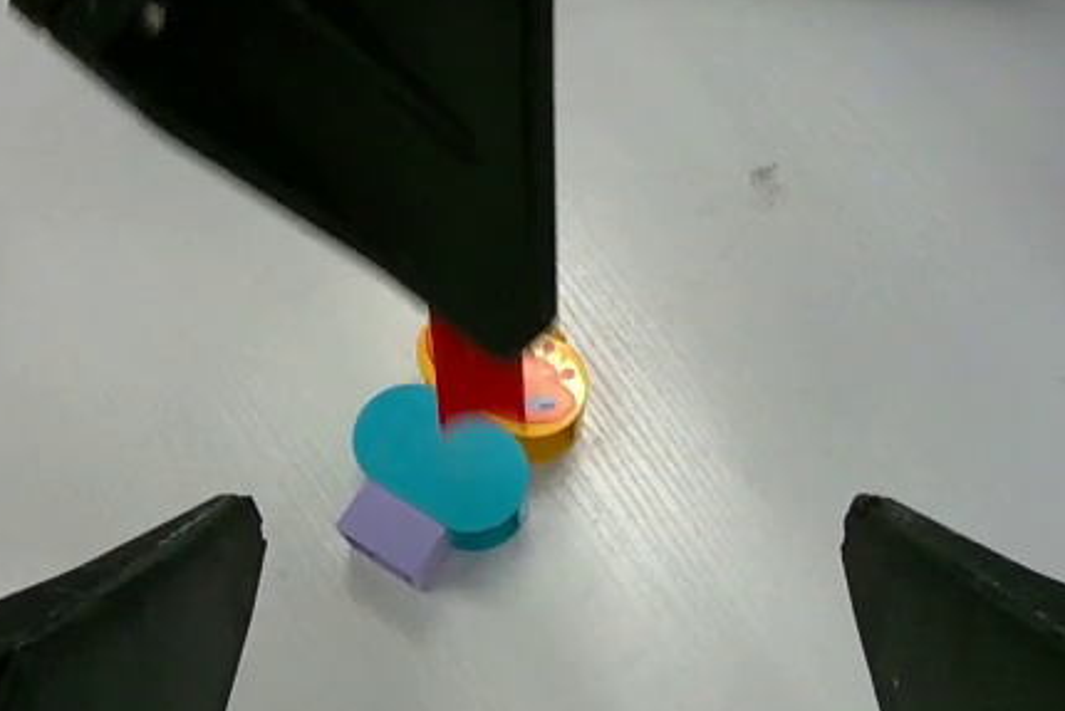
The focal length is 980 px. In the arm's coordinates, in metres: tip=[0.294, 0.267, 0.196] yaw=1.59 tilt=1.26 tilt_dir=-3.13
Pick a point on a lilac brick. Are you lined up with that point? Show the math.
Lilac brick: pixel (387, 531)
Spot straight below the gripper: (529, 672)
Error right in the picture ≈ -0.046 m
Error up in the picture ≈ 0.040 m
Picture right, in the arm's axes = (cos(yaw), sin(yaw)) = (cos(1.59), sin(1.59)) = (-0.019, 1.000)
Picture up, in the arm's axes = (-sin(yaw), cos(yaw)) = (-1.000, -0.019)
Move = error right · picture right + error up · picture up = -0.046 · (-0.019, 1.000) + 0.040 · (-1.000, -0.019) = (-0.039, -0.047) m
Goal = tip + move = (0.294, 0.267) + (-0.039, -0.047) = (0.255, 0.220) m
Distance to move = √((-0.039)² + (-0.047)²) = 0.061 m
Lined up (within 0.02 m)? 0.061 ≥ 0.02, so no
